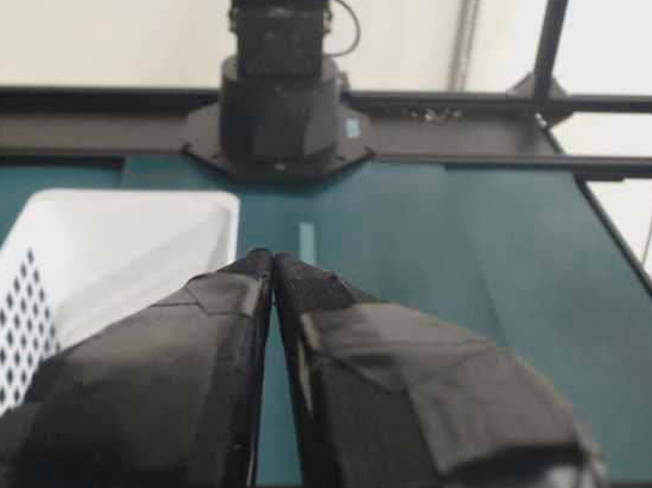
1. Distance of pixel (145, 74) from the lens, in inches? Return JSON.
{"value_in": 54.2}
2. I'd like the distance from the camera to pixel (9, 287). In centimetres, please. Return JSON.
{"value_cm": 41.9}
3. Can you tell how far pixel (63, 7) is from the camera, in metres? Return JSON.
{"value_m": 1.288}
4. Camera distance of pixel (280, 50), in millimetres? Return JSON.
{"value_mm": 676}
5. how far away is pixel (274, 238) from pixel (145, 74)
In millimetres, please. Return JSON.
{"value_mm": 833}
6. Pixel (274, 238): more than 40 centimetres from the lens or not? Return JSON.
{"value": true}
